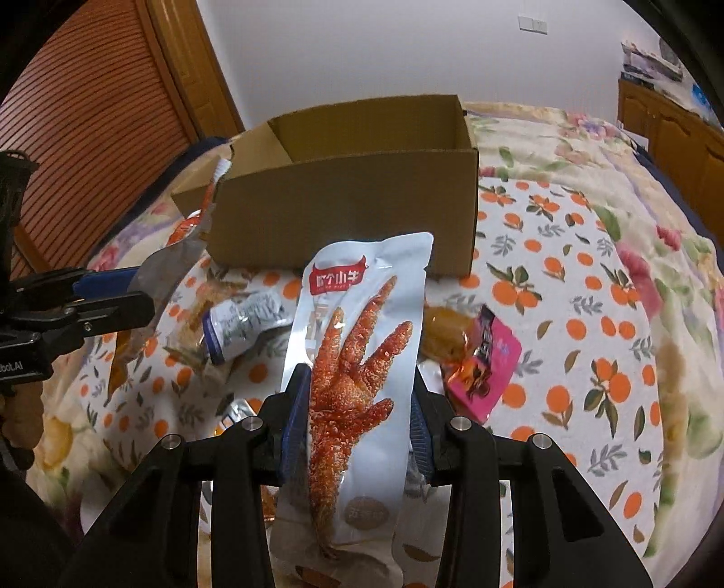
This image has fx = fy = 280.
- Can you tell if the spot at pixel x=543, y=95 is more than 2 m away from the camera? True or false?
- False.
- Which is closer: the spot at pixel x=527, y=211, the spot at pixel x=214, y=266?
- The spot at pixel x=527, y=211.
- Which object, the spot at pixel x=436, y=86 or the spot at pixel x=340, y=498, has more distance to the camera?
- The spot at pixel x=436, y=86.
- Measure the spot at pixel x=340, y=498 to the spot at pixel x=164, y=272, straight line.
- 0.133 m.
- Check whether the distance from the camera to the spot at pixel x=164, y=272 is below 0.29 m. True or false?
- True.
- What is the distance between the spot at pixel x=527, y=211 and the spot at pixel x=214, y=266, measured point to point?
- 0.420 m.
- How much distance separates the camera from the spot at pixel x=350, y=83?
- 1.322 m.
